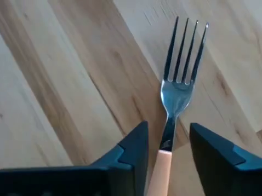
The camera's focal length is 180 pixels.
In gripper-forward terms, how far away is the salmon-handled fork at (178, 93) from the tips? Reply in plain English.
Measured along the approach axis, the fingertips are short of the salmon-handled fork at (178, 93) by 2.7 centimetres.
